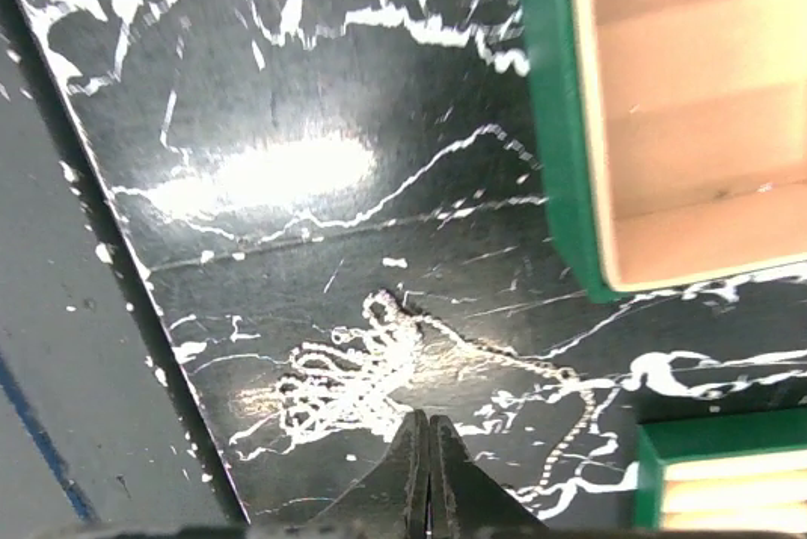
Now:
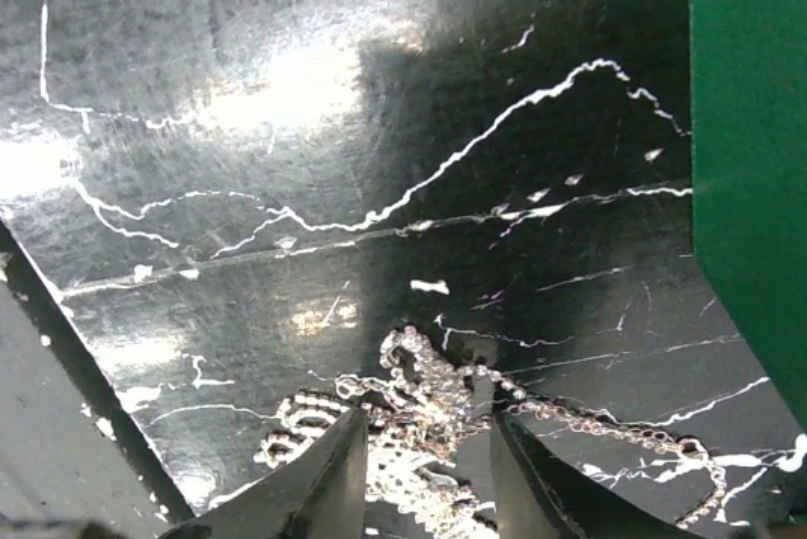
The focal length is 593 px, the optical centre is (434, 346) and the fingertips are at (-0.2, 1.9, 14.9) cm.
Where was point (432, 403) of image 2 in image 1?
[396, 345]
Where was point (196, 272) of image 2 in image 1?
[243, 255]
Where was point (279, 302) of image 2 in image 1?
[297, 275]
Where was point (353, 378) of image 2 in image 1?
[343, 329]
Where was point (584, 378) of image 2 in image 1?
[494, 324]
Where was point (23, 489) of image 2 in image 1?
[85, 435]
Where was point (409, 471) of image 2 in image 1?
[380, 400]
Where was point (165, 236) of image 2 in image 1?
[226, 231]
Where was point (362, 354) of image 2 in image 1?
[350, 311]
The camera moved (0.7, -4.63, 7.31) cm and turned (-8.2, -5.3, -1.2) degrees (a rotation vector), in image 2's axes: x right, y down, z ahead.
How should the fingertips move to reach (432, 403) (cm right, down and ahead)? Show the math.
Match in image 1: (396, 345)
Lens distortion: small
With the camera's turn undone = (396, 345) rotated by (8.2, 5.3, 1.2) degrees = (452, 259)
Parallax in y = 259 - 403 = -144 px
Pixels from centre = 259 - 346 = -87 px
Depth = (focal length * move down - pixels from centre * move ahead) / parallax = (593 * (-4.63) - (-87) * 7.31) / (-144) = (-2745.59 - (-635.97)) / (-144) = -2109.62 / (-144) = 14.7 cm
Right of the camera = (x - centre x) * depth / focal length = (432 - 434) * 14.7 / 593 = 0.0 cm
Down from the camera = (y - centre y) * depth / focal length = (403 - 346) * 14.7 / 593 = 1.4 cm
Offset = (right, down, depth) - fingertips = (0.0, 1.4, 14.7) - (-0.2, 1.9, 14.9) = (0.2, -0.5, -0.2) cm
Is that point where the fingertips would close? yes
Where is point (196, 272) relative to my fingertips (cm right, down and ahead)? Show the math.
Match in image 1: (243, 255)
Lens distortion: small
With the camera's turn undone = (243, 255) rotated by (8.2, 5.3, 1.2) degrees = (300, 166)
Parallax in y = 166 - 272 = -106 px
Pixels from centre = 166 - 346 = -180 px
Depth = (focal length * move down - pixels from centre * move ahead) / parallax = (593 * (-4.63) - (-180) * 7.31) / (-106) = (-2745.59 - (-1315.8)) / (-106) = -1429.79 / (-106) = 13.5 cm
Right of the camera = (x - centre x) * depth / focal length = (196 - 434) * 13.5 / 593 = -5.4 cm
Down from the camera = (y - centre y) * depth / focal length = (272 - 346) * 13.5 / 593 = -1.7 cm
Offset = (right, down, depth) - fingertips = (-5.4, -1.7, 13.5) - (-0.2, 1.9, 14.9) = (-5.2, -3.6, -1.4) cm
Is that point where the fingertips would close? no
